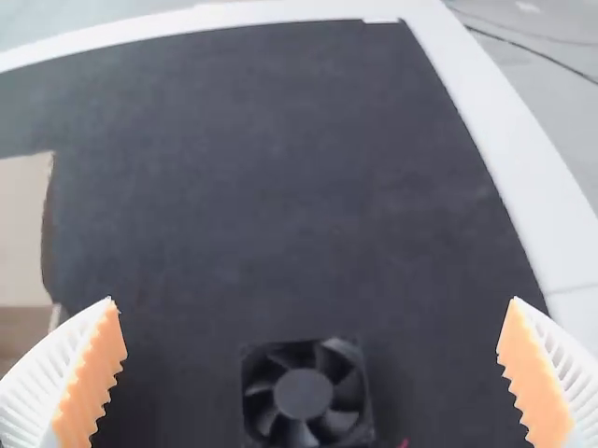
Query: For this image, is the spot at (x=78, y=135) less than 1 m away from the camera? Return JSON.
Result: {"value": true}
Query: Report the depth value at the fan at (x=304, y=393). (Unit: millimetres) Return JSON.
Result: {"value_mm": 357}
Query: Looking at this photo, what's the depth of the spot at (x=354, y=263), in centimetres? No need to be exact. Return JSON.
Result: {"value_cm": 47}
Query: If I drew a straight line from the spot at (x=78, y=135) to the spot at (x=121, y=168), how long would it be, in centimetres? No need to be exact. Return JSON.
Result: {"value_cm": 12}
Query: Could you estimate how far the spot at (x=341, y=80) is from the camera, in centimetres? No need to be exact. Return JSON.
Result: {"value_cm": 71}
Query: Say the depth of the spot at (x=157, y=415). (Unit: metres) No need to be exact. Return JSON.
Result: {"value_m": 0.37}
